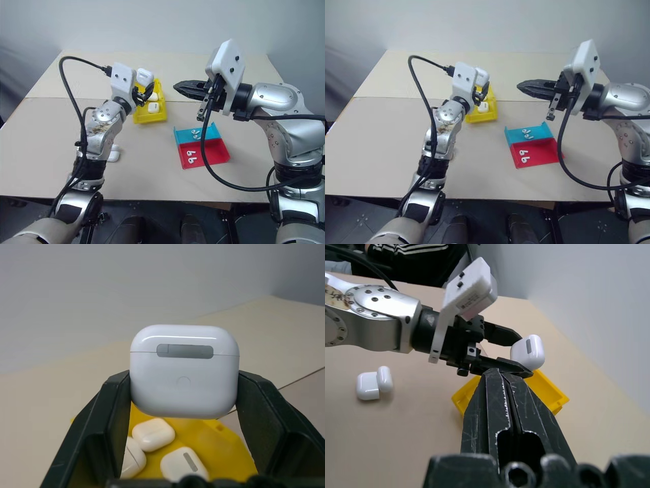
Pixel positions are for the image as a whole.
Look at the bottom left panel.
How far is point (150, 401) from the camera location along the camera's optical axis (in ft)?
0.29

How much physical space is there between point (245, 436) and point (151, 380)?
4.6cm

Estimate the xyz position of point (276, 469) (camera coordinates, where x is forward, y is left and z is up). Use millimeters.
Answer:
(65, -38, -34)

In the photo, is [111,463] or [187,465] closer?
[111,463]

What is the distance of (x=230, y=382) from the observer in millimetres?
86

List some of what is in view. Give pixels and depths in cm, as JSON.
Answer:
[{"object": "white case", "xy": [184, 371], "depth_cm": 8.7}, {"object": "bin", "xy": [216, 440], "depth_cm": 18.8}]

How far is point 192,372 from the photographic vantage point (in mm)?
87

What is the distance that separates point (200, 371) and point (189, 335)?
1.7 centimetres

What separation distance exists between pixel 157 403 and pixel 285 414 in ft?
0.16

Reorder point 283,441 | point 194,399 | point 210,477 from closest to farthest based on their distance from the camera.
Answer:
point 283,441 → point 194,399 → point 210,477

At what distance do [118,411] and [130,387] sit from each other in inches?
0.90

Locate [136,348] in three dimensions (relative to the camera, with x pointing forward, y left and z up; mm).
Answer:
(89, 11, 8)

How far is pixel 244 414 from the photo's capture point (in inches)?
3.33

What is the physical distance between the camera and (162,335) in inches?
3.51

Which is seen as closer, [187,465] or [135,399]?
[135,399]

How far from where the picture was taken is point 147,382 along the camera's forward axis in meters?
0.09

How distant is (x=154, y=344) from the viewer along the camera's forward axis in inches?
3.48

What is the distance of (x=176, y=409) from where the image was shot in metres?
0.09
